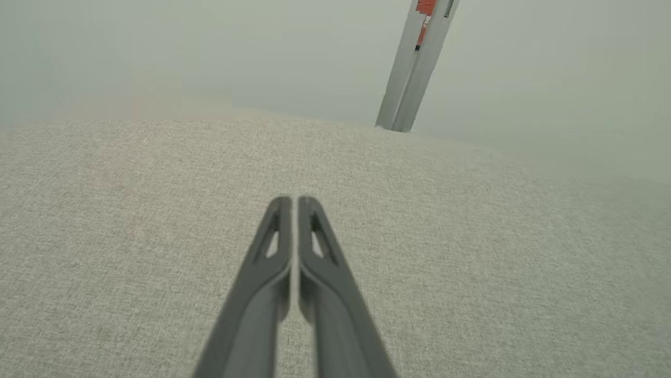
Input: What's the 3D distance the spot at pixel <191, 173> to the spot at pixel <397, 175>? [cm]
Output: 18.8cm.
Input: If I'm looking through this camera, how far away is the spot at pixel <510, 66>? [cm]
Output: 75.1cm.
Input: Along the optical axis, what's the offset from the spot at pixel <397, 175> to the spot at pixel <648, 139>? [cm]
Output: 48.4cm.
Input: Determine the distance from the spot at pixel <37, 125> to the spot at pixel <130, 287>. [cm]
Output: 25.3cm.
Input: Say the depth of the spot at pixel <668, 60>. [cm]
Output: 75.8cm.
